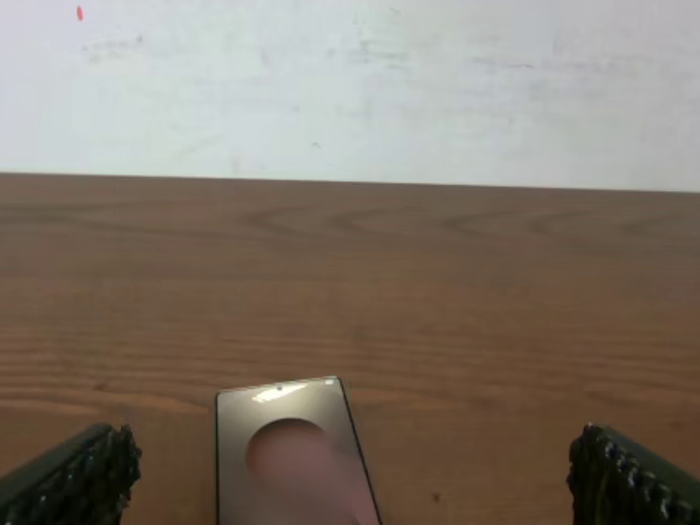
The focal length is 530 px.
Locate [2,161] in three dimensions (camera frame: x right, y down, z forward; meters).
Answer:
(-0.374, -0.109, 0.573)

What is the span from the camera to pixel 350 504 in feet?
0.853

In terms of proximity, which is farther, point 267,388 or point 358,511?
point 267,388

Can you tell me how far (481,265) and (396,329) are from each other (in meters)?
0.127

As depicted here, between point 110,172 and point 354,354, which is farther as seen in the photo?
point 110,172

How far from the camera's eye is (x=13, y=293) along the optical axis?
0.398 m

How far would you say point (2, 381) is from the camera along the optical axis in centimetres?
32.3

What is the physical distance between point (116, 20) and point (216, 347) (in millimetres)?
355

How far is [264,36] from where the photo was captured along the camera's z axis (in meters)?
0.533

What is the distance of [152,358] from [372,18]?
15.30 inches

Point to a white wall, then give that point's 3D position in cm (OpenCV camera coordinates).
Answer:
(352, 54), at (0.3, -21.4, 54.8)

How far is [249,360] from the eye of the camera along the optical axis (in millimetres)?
352

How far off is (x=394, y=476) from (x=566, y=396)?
0.437ft

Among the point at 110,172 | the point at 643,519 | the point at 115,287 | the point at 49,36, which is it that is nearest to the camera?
the point at 643,519

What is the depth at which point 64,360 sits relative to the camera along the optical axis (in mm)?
342

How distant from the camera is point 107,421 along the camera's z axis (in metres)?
0.303

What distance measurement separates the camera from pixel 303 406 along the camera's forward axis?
30.8 cm

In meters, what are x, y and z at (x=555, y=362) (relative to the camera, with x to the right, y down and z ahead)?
(0.144, 0.070, 0.369)
